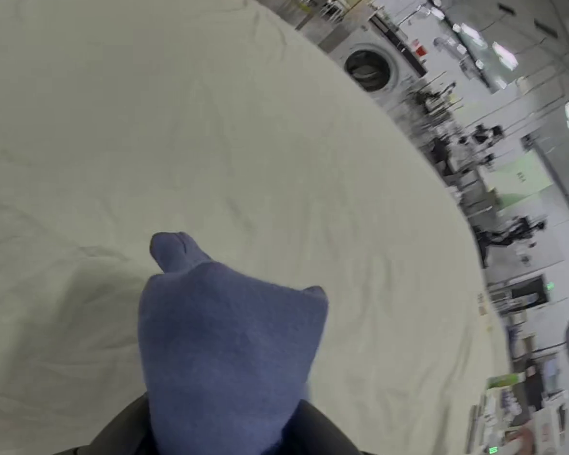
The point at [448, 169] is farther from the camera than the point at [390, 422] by 418.3 cm.
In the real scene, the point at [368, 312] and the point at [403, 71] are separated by 197.8 cm, point to point.
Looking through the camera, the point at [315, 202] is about 38.8 cm away.
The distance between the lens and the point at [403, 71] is 170.3 cm.
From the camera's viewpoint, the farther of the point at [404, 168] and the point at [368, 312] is the point at [404, 168].
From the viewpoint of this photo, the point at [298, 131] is 44.7 cm away.
